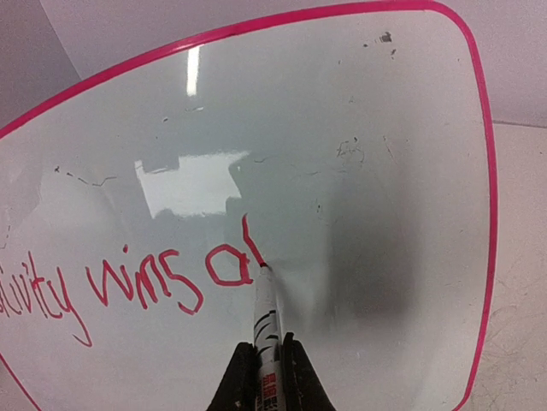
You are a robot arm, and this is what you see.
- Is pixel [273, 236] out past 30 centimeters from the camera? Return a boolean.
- false
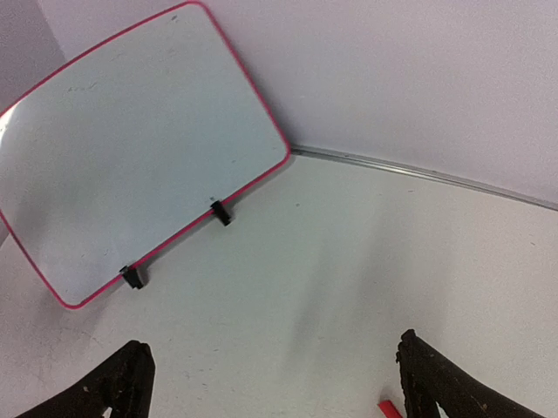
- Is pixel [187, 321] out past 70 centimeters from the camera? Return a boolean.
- false
